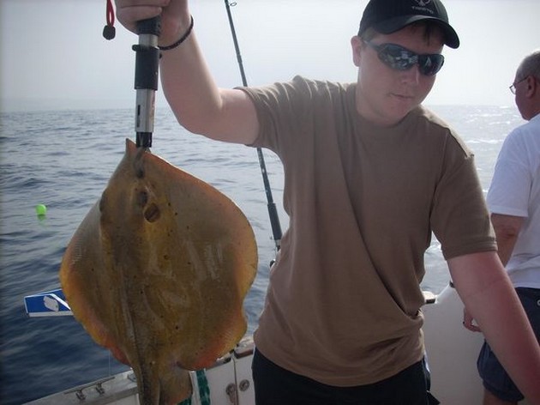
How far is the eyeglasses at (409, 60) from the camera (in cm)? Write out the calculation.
Opposite edges: (364, 41), (444, 59)
Actual size: about 15.5 cm
Apparent size = sqrt((444 - 364)^2 + (59 - 41)^2) = 82 px
Focal length: about 580 px
Depth = focal length * actual size / apparent size = 580 * 15.5 / 82 = 109.6 cm
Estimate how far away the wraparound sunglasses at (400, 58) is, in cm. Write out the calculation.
Opposite edges: (365, 43), (444, 61)
Actual size: about 15.3 cm
Apparent size = sqrt((444 - 365)^2 + (61 - 43)^2) = 81 px
Depth = focal length * actual size / apparent size = 580 * 15.3 / 81 = 109.6 cm
